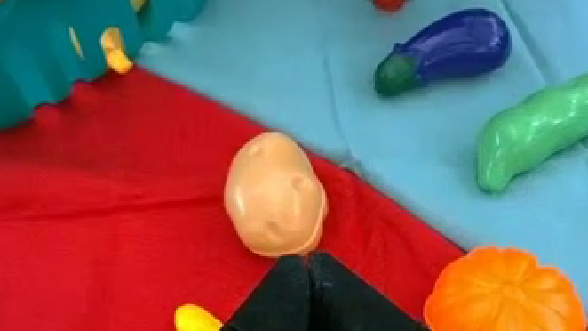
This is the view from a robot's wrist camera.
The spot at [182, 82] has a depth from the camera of 342 millimeters.
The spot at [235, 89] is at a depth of 332 millimeters.
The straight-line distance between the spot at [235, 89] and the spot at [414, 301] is 163 millimeters.
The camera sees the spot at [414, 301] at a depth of 230 millimeters.
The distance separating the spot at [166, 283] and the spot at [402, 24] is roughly 215 millimeters.
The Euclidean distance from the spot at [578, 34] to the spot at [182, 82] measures 226 millimeters.
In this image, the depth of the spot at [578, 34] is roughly 333 millimeters.
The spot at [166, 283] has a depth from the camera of 247 millimeters.
